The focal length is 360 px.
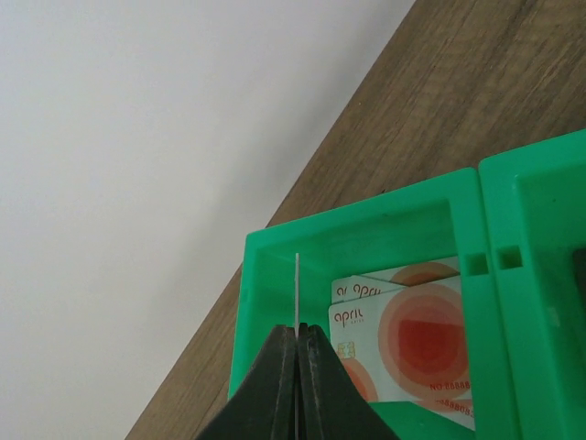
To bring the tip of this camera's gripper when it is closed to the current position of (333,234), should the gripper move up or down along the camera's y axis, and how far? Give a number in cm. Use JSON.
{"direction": "up", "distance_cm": 2.8}

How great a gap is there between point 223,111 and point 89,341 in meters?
0.216

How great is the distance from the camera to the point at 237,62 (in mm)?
242

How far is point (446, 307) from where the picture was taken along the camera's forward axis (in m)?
0.173

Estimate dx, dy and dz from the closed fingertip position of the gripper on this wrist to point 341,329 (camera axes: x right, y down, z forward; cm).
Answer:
(2.8, 3.0, 11.5)

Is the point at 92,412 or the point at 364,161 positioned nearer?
the point at 364,161

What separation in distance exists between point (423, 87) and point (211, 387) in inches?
11.25

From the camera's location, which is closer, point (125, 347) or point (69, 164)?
point (69, 164)

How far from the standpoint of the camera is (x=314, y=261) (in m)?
0.205

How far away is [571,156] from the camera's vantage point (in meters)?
0.101

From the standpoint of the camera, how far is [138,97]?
223 mm

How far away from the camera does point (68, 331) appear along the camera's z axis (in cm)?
27.7

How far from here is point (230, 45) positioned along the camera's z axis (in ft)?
0.769

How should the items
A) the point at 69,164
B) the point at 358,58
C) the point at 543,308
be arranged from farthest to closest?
1. the point at 358,58
2. the point at 69,164
3. the point at 543,308

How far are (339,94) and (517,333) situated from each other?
0.784 ft

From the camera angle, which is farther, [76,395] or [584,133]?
[76,395]

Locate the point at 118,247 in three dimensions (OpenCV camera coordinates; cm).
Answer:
(-12.9, 2.1, 26.4)

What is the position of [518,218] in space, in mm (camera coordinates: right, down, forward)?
(68, 0, 106)

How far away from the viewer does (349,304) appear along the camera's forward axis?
0.697 ft

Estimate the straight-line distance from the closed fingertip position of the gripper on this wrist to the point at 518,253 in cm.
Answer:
7.1

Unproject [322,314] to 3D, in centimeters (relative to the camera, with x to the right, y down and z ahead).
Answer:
(1.9, 5.7, 21.7)

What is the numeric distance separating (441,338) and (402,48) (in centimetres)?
21.7

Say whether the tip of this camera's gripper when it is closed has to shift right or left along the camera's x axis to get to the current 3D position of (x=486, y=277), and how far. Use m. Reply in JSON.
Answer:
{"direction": "right", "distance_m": 0.057}

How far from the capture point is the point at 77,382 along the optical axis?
1.001ft

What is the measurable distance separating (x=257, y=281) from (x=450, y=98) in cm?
16.9

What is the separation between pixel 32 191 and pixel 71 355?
148mm

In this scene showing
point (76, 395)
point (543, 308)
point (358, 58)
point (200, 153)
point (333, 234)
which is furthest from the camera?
point (76, 395)
